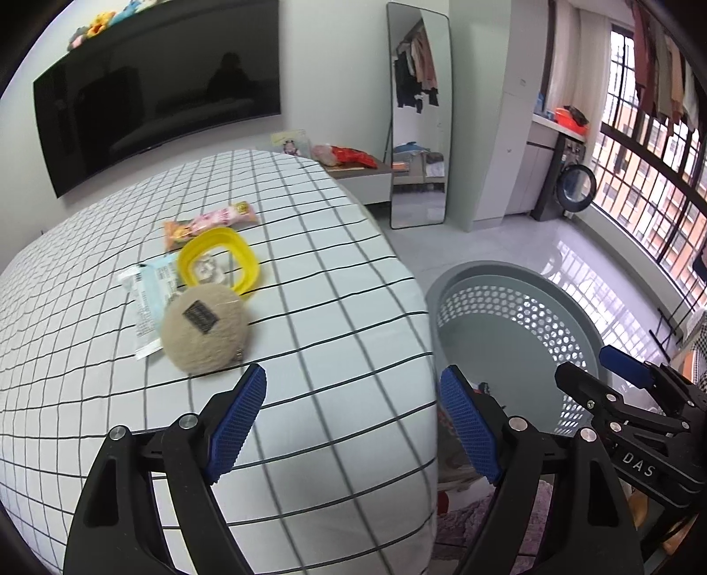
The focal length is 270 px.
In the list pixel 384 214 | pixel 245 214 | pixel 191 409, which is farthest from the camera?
pixel 384 214

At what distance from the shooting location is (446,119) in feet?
4.307

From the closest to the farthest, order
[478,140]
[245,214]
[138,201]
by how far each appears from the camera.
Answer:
1. [245,214]
2. [138,201]
3. [478,140]

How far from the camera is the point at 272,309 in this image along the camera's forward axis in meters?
0.229

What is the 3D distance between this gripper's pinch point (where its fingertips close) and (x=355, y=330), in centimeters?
8.6

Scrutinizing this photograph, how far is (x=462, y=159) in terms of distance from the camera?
1443 mm

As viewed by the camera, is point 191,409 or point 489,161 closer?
point 191,409

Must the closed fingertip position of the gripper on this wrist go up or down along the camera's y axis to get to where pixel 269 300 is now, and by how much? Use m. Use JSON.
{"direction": "up", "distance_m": 0.030}

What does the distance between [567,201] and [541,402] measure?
7.480ft

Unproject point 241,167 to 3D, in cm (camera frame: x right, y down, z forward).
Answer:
(-23.4, -26.6, 48.3)

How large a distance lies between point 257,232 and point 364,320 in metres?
0.183

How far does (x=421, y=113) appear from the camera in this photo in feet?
4.080

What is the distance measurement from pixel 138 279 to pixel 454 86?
178.5cm

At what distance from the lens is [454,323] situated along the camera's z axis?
1.240 feet

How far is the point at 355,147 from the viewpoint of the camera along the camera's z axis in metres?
1.420

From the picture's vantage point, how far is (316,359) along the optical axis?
0.645ft

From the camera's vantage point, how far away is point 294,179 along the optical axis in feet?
1.386

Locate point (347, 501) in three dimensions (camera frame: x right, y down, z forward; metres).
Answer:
(-0.004, 0.121, 0.127)

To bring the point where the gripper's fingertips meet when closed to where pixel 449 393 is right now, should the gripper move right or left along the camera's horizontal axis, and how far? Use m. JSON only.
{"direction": "right", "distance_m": 0.040}

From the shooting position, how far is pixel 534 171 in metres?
1.557

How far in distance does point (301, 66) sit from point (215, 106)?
0.469 metres

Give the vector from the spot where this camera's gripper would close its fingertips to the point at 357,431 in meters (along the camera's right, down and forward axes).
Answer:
(0.002, 0.052, 0.029)

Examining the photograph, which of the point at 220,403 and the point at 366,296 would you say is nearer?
the point at 220,403

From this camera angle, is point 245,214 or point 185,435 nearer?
point 185,435

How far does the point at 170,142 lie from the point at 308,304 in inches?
55.31

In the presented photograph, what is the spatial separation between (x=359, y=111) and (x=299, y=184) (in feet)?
3.963

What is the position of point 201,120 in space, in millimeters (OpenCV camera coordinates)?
(-738, -847, 952)
